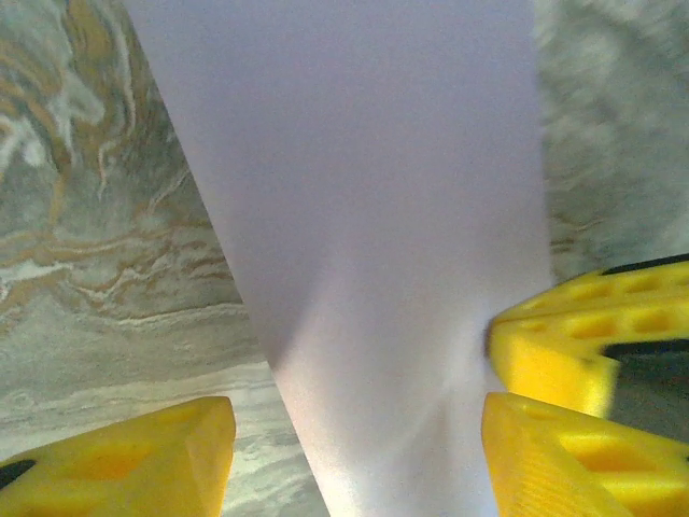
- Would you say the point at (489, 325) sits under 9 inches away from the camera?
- yes
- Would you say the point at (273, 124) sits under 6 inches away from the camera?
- yes
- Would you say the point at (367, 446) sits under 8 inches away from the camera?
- yes
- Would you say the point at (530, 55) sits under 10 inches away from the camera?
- yes
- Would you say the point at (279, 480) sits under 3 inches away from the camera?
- no
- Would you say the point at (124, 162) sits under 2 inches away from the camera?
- no
